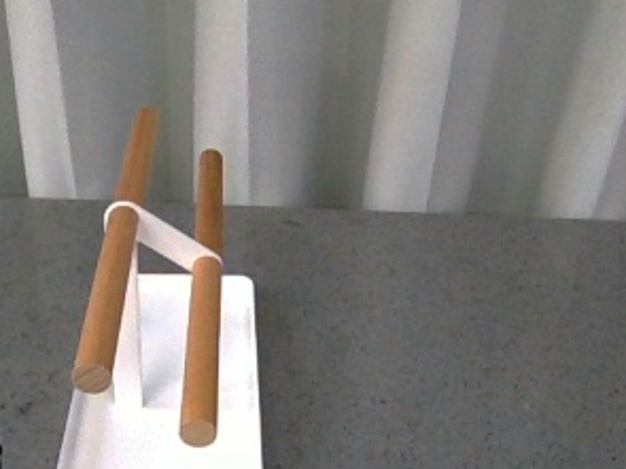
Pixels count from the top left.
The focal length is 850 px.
[INFO] which farther the point at (166, 226) or the point at (453, 132): The point at (453, 132).
[INFO] distance from the point at (383, 20) to the point at (166, 226): 31.2 centimeters.
[INFO] the point at (576, 336) camera range: 59.1 centimeters.
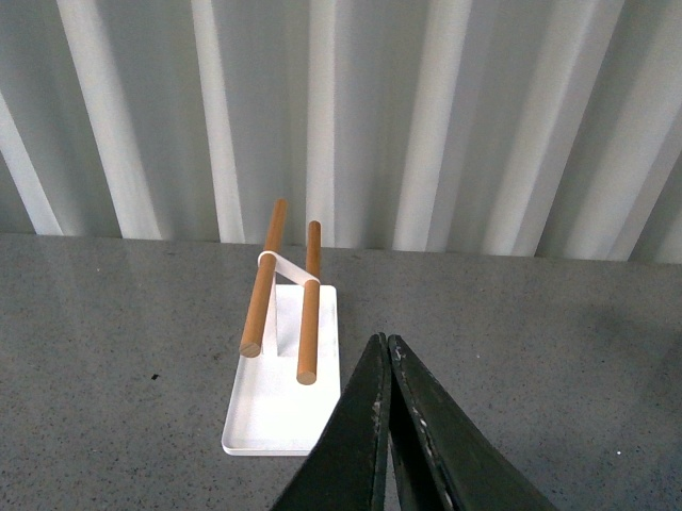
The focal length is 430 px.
[INFO] which farther the point at (496, 250) or the point at (46, 31): The point at (496, 250).
[INFO] distance from the point at (496, 250) to the point at (46, 31): 72.6 centimeters.
[INFO] the point at (213, 314) camera range: 53.5 centimeters.
